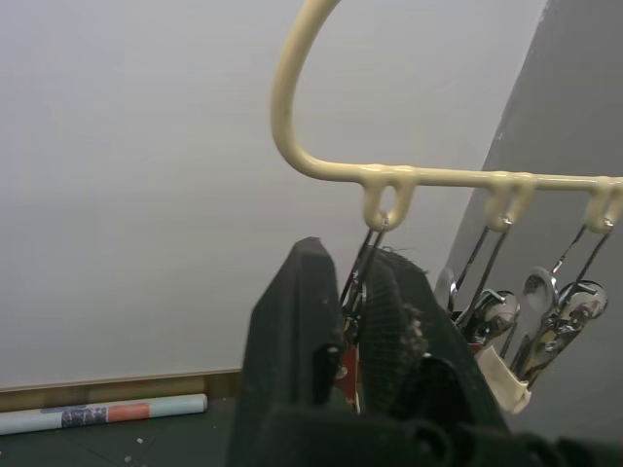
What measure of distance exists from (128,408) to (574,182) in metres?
1.05

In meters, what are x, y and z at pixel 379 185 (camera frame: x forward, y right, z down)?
(0.105, 0.018, -0.013)

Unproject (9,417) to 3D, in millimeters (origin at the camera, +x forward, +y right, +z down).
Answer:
(848, -684, 418)

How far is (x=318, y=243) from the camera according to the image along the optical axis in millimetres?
93

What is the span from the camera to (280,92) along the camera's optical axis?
3.91 inches

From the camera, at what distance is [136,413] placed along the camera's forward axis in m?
0.93

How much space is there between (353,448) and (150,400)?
3.490 feet

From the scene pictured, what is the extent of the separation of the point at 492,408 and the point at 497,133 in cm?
97.6

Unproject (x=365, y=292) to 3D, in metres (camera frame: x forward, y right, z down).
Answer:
(0.086, 0.012, 0.013)

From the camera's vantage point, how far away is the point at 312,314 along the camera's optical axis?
70mm

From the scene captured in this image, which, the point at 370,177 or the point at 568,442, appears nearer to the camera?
the point at 568,442

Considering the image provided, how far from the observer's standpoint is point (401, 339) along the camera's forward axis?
0.227 ft

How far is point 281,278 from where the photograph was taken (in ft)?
0.28

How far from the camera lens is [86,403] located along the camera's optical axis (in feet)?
2.96

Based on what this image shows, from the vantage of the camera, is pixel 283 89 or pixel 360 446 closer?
pixel 360 446

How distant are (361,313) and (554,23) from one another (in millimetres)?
896

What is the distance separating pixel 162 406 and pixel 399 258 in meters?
1.04

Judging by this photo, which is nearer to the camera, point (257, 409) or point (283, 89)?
point (257, 409)

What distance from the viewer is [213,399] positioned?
39.87 inches

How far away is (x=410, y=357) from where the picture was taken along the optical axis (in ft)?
0.22

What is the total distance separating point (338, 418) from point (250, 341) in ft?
0.09
